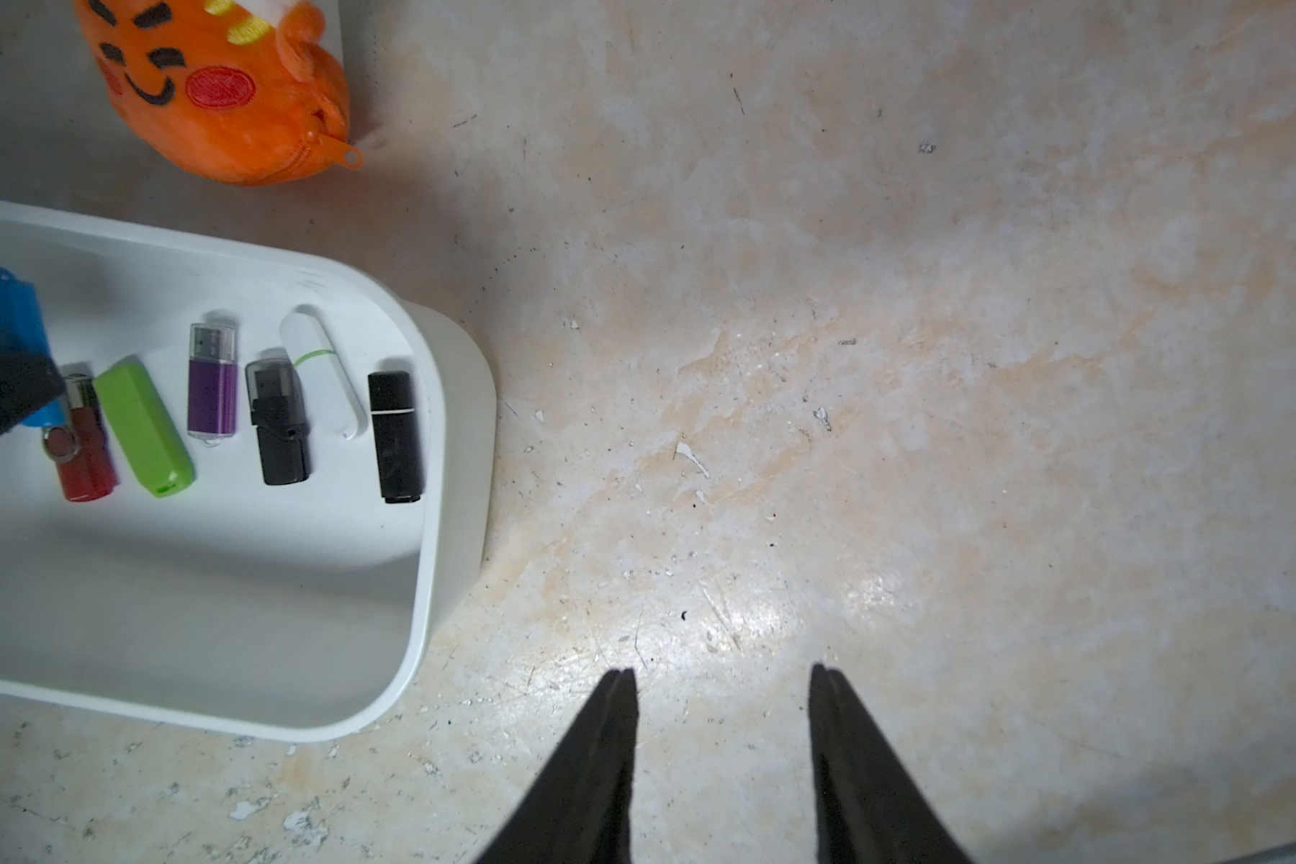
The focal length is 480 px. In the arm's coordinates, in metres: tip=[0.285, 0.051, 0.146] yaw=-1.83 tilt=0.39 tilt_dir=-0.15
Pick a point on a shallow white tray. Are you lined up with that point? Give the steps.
Shallow white tray: at (242, 607)
Spot straight below the gripper: (715, 515)
Error right in the picture ≈ -0.220 m
Error up in the picture ≈ -0.040 m
Picture right, in the arm's axes = (cos(yaw), sin(yaw)) = (cos(-1.83), sin(-1.83)) = (-0.256, -0.967)
Picture up, in the arm's axes = (-sin(yaw), cos(yaw)) = (0.967, -0.256)
Move = error right · picture right + error up · picture up = -0.220 · (-0.256, -0.967) + (-0.040) · (0.967, -0.256) = (0.018, 0.223) m
Target = tip + move = (0.285, 0.051) + (0.018, 0.223) = (0.303, 0.274) m
Distance to move = √(0.018² + 0.223²) = 0.224 m
Lined up (within 0.02 m)? 0.224 ≥ 0.02, so no
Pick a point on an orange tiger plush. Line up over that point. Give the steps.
Orange tiger plush: at (227, 88)
Spot straight below the gripper: (715, 515)
Error right in the picture ≈ -0.177 m
Error up in the picture ≈ 0.155 m
Picture right, in the arm's axes = (cos(yaw), sin(yaw)) = (cos(-1.83), sin(-1.83)) = (-0.256, -0.967)
Picture up, in the arm's axes = (-sin(yaw), cos(yaw)) = (0.967, -0.256)
Move = error right · picture right + error up · picture up = -0.177 · (-0.256, -0.967) + 0.155 · (0.967, -0.256) = (0.195, 0.131) m
Target = tip + move = (0.285, 0.051) + (0.195, 0.131) = (0.480, 0.182) m
Distance to move = √(0.195² + 0.131²) = 0.235 m
Lined up before moving (within 0.02 m)? 0.235 ≥ 0.02, so no
